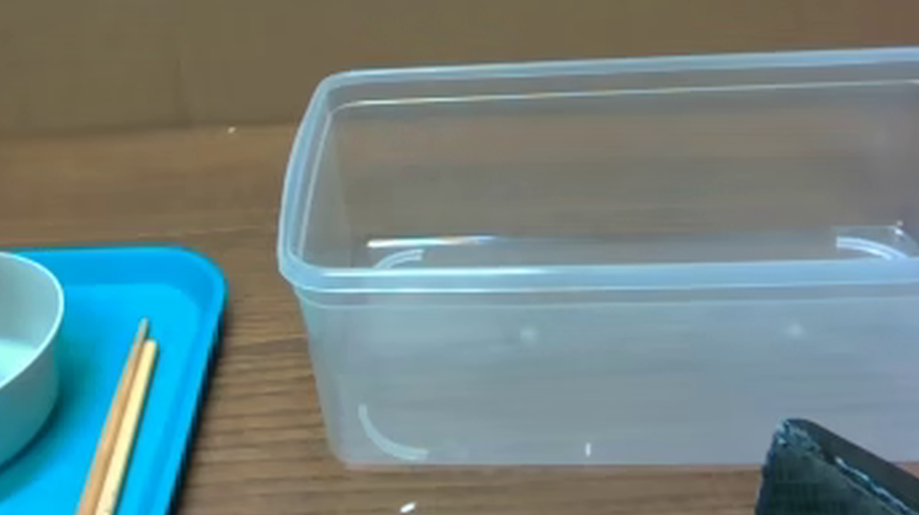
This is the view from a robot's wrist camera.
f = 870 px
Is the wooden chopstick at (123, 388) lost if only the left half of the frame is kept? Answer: no
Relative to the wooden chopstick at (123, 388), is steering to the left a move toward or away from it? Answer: toward
